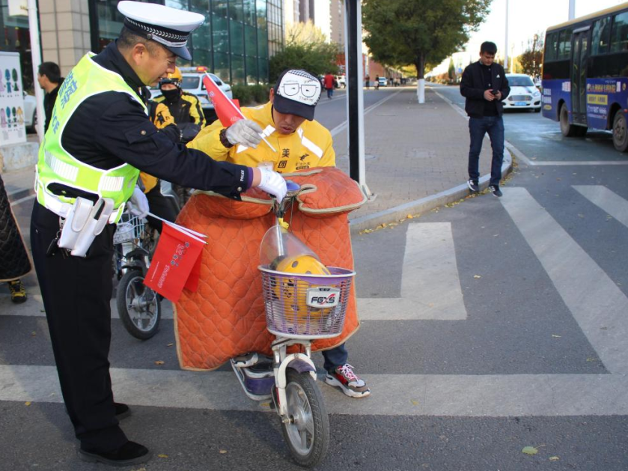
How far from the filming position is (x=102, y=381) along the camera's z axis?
10.4 ft

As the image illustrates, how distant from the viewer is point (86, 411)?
3157 millimetres

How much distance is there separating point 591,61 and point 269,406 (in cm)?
1442

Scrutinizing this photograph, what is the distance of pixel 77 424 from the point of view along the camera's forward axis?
127 inches

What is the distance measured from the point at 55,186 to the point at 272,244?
37.1 inches

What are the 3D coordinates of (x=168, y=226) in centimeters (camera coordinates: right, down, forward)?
(-68, -4, 320)

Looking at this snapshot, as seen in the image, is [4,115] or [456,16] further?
[456,16]

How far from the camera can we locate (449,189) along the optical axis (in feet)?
31.8

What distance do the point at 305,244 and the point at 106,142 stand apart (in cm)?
103

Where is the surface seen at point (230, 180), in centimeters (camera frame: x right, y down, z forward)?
(-35, -23, 288)

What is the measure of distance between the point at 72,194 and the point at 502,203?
7132mm

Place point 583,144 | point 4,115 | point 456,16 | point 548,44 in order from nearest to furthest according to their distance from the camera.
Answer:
point 4,115 → point 583,144 → point 548,44 → point 456,16

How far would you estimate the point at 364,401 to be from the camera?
12.3 feet

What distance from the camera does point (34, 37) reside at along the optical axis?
12097 mm

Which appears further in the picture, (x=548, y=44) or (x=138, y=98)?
(x=548, y=44)

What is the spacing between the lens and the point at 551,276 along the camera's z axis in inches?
230

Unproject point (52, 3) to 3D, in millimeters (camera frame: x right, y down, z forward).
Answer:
(-9270, -8221, 24354)

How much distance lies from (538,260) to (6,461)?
4749mm

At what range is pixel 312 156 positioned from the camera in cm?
350

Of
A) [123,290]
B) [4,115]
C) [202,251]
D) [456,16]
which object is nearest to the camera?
[202,251]

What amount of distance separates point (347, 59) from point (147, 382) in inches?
219

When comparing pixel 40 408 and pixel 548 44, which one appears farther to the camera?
pixel 548 44

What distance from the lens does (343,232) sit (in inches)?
135
